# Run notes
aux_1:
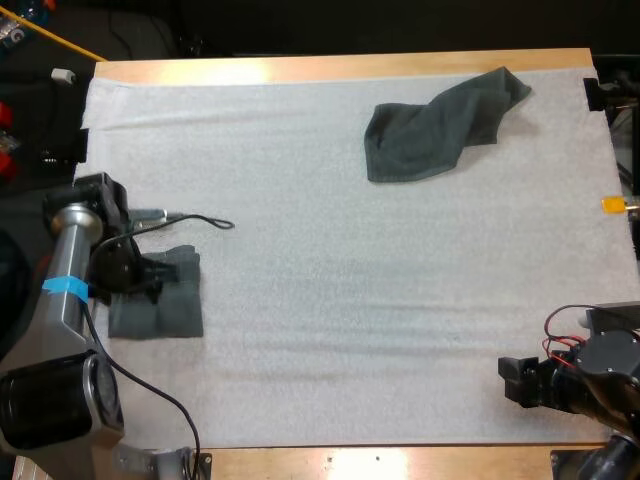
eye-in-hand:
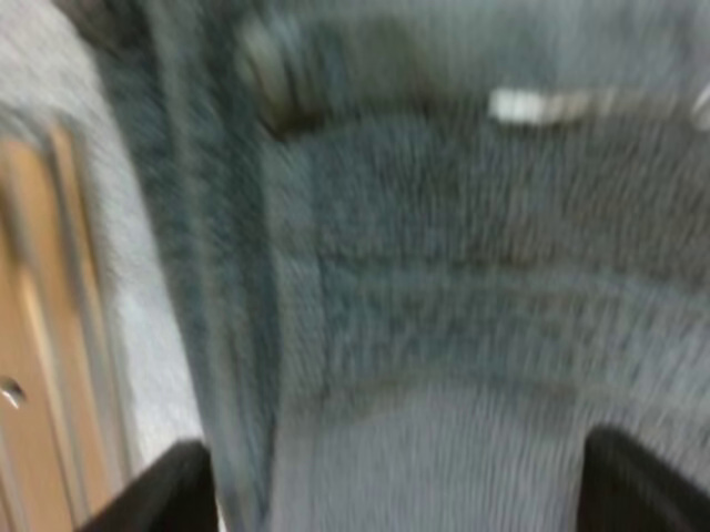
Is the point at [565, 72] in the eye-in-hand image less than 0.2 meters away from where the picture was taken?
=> Yes
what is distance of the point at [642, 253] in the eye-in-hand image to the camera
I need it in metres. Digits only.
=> 0.113
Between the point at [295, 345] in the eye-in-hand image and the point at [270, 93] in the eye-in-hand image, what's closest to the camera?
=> point at [270, 93] in the eye-in-hand image
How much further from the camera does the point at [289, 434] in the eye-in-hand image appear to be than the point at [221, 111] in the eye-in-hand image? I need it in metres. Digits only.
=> 0.037
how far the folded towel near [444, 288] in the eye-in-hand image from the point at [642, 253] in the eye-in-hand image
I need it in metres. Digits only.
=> 0.033
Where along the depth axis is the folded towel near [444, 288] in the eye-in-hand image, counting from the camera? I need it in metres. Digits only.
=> 0.122
